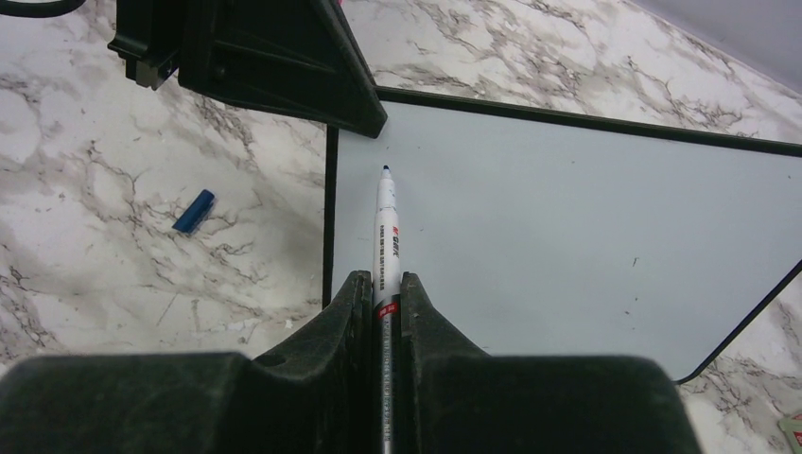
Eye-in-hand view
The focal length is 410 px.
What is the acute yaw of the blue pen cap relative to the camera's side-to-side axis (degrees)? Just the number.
59
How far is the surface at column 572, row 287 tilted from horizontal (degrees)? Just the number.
55
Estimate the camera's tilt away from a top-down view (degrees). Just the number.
19
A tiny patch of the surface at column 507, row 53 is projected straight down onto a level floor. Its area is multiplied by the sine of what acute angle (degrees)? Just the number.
90
